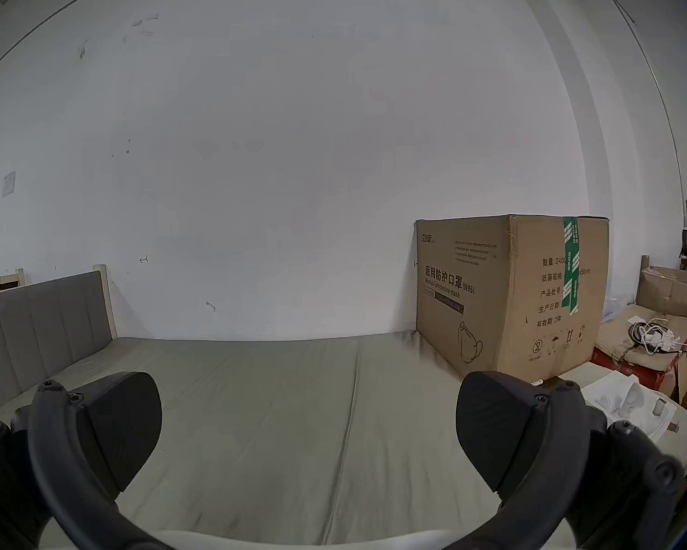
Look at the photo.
So how far is the spot at (x=145, y=157) from the spot at (x=369, y=121)? [millimetres] Close to 1062 millimetres.
Does the spot at (x=403, y=342) appear closer to the camera than the spot at (x=282, y=364) in this picture? No
What is the depth value of the spot at (x=369, y=121)? [millimetres] 1039 millimetres from the camera.
From where this photo was taken, how far away is the spot at (x=353, y=164)? [millimetres] 1063 millimetres from the camera.
